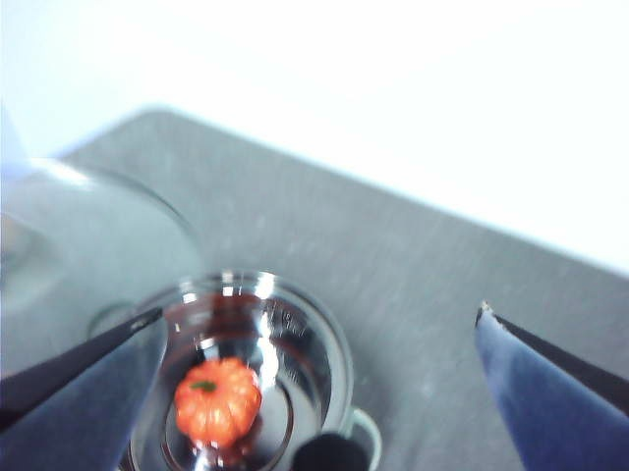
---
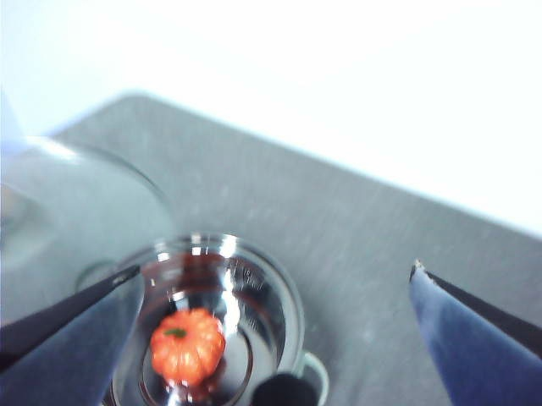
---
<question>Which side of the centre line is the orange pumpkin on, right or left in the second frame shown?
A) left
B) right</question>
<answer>A) left</answer>
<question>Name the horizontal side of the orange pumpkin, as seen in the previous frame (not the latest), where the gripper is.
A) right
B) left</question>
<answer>A) right</answer>
